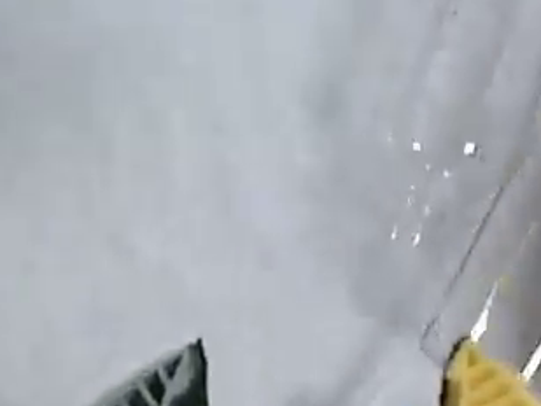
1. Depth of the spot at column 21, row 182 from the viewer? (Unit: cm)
about 24.8 centimeters
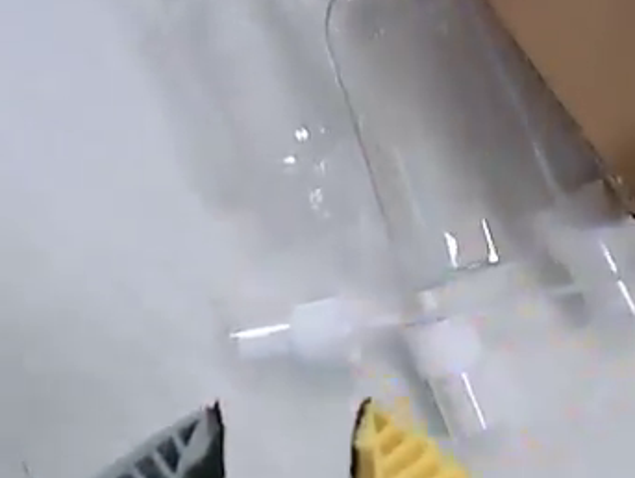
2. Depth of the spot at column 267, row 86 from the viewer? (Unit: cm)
about 28.9 centimeters
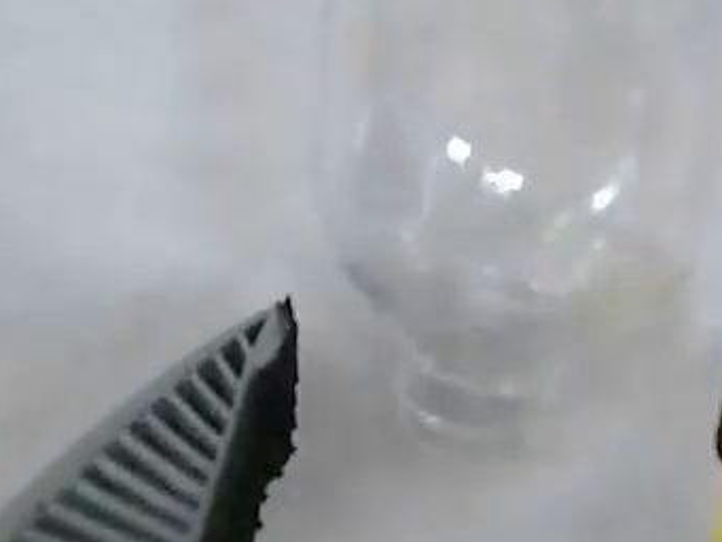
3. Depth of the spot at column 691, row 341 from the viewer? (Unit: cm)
about 13.3 centimeters
